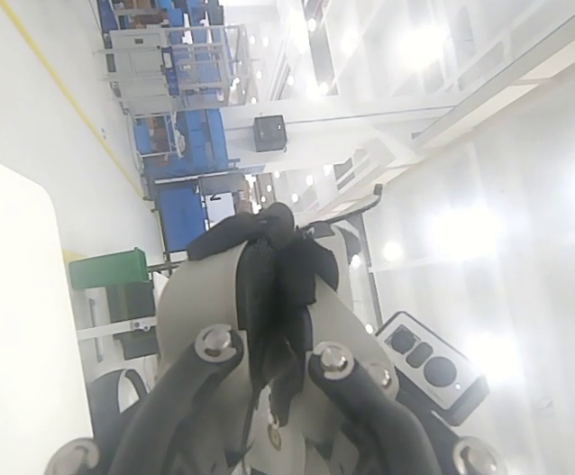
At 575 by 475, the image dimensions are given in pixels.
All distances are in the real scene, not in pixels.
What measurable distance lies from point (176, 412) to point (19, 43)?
3.14m

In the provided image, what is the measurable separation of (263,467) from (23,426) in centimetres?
48.3

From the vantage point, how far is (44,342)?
2.021ft

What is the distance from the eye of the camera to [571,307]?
3932 millimetres

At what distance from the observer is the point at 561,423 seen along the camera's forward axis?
13.259 ft

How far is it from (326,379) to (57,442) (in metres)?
0.67

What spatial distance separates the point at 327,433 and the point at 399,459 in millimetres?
23

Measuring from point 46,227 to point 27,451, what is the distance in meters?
0.37

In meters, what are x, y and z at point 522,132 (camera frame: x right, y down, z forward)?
(2.511, -1.095, 4.378)

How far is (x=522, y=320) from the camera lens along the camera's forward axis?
14.378ft

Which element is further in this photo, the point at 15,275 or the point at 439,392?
the point at 15,275

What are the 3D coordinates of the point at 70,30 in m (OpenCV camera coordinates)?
(-1.932, -1.828, 3.679)

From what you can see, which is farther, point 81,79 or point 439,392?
point 81,79

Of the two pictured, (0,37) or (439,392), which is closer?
(439,392)

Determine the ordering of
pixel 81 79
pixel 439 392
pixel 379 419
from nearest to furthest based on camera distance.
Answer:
pixel 379 419, pixel 439 392, pixel 81 79

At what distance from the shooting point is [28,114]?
245.0cm

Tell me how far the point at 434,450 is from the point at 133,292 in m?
2.80

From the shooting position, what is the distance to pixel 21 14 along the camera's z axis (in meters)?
2.57

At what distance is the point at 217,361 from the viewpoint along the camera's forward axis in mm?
91

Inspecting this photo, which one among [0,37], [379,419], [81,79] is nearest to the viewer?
[379,419]

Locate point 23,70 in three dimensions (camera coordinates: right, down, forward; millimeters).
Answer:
(-1609, -1005, 2506)

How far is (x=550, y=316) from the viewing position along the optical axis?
4.12 meters

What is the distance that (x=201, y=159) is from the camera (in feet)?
18.75
